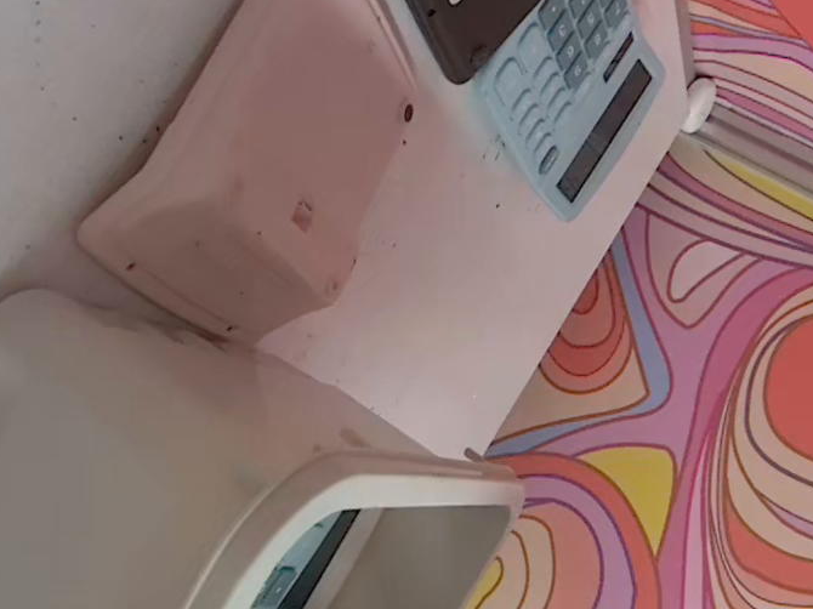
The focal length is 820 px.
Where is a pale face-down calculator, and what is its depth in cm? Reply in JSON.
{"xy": [269, 151], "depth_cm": 30.0}
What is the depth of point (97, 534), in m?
0.220
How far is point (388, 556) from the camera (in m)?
0.400
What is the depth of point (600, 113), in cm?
52.6
